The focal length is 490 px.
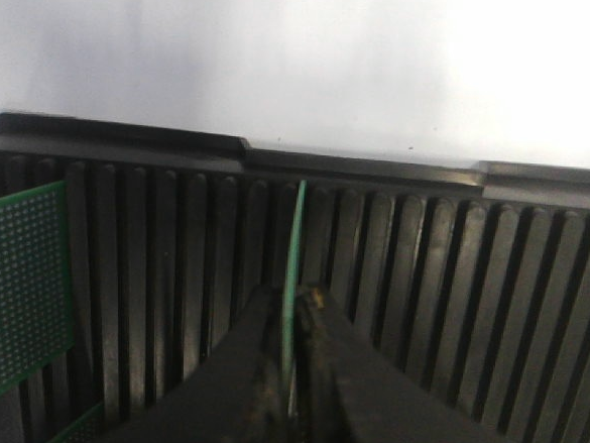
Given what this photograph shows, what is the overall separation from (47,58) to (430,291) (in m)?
0.159

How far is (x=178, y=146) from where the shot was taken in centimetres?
17.9

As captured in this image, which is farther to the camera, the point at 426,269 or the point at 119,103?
the point at 119,103

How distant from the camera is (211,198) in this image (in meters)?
0.155

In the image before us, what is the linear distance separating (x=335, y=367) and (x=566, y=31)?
15.1 cm

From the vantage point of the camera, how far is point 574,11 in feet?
0.549

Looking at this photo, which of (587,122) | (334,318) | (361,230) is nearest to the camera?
(334,318)

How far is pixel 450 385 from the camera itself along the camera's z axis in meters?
0.170

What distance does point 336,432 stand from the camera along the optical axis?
0.071 m

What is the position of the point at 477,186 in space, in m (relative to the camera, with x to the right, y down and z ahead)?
(0.060, -0.012, 0.163)

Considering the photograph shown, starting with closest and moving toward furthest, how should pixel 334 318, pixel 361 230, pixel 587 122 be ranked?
pixel 334 318
pixel 361 230
pixel 587 122

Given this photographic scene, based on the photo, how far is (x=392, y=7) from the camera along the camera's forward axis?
17.0cm

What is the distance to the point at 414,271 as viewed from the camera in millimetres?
159

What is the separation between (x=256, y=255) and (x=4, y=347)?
78 millimetres

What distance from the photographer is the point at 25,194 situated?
14.2cm

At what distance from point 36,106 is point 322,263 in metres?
0.124

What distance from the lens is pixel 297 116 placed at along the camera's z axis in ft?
0.593

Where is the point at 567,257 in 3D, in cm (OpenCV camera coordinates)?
(8.2, 1.1, 15.2)

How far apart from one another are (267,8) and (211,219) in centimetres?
7.8

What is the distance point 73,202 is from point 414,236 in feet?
0.353

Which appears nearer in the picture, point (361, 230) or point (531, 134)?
point (361, 230)

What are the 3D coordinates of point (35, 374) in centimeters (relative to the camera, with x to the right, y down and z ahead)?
(-9.2, 5.4, 17.7)
